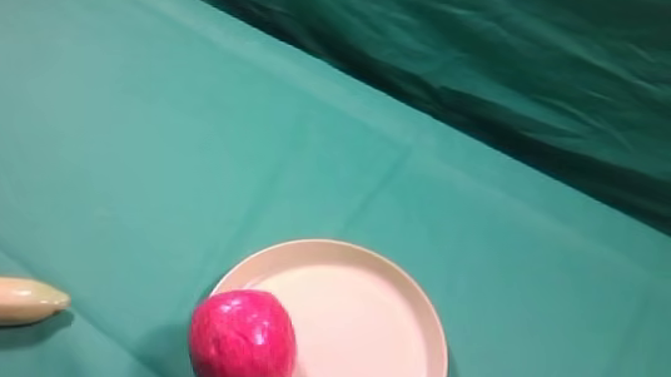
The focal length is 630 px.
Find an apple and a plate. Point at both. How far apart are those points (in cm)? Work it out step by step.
Apple: at (242, 341), depth ≈ 40.1 cm
Plate: at (372, 341), depth ≈ 48.0 cm
Gap across the image ≈ 9.4 cm
Depth gap = 48.0 − 40.1 = 7.9 cm
Total distance = √(gap across the image² + depth gap²) = √(9.4² + 7.9²) = 12.3 cm
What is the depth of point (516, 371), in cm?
47.3
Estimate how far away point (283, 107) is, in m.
0.615
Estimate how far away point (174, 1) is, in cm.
69.7
